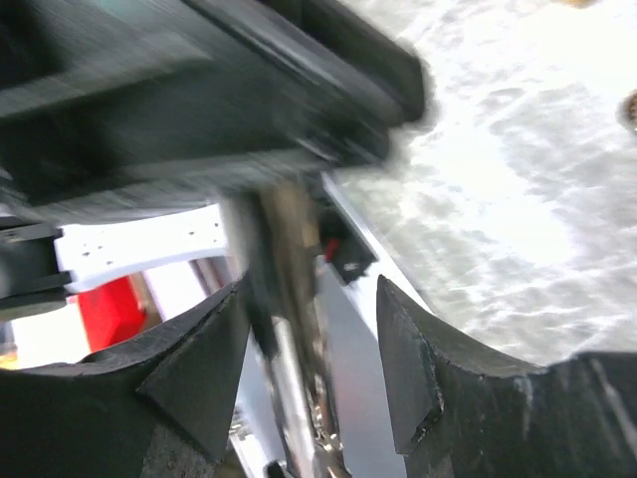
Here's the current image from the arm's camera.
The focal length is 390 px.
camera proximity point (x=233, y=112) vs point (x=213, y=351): point (x=233, y=112)
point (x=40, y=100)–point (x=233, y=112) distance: 1.6 in
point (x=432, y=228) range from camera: 18.3 in
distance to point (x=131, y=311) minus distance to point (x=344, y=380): 14.2 in
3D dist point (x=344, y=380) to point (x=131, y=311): 24.2 in
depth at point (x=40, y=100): 2.9 in
